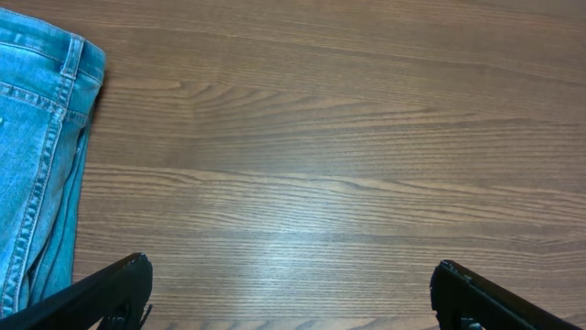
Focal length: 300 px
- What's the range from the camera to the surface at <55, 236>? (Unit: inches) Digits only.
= 11
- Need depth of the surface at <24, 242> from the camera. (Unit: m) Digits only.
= 0.25
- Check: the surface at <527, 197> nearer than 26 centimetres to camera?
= nope
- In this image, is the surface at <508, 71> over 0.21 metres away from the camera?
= yep
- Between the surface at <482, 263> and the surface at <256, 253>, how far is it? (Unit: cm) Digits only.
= 28
